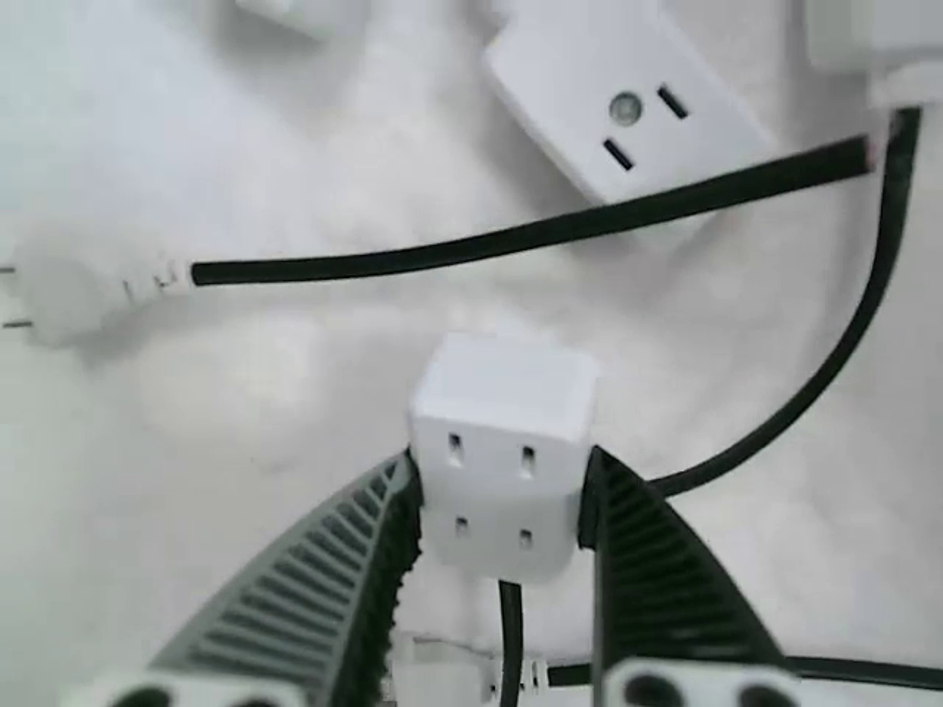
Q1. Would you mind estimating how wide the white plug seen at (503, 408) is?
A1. Maybe 3.0 centimetres.

